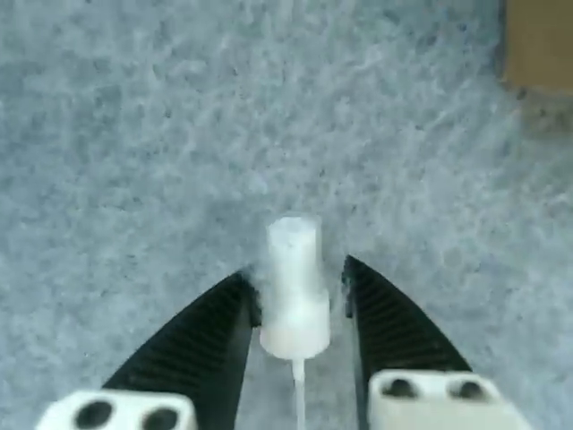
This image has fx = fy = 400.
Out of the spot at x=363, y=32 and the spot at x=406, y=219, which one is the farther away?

the spot at x=406, y=219

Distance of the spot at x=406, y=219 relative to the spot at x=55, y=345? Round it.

13 centimetres

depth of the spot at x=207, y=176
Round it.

12 centimetres

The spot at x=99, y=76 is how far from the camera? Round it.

11 centimetres

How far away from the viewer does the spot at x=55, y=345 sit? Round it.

15 centimetres

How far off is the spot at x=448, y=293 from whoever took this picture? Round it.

14 centimetres

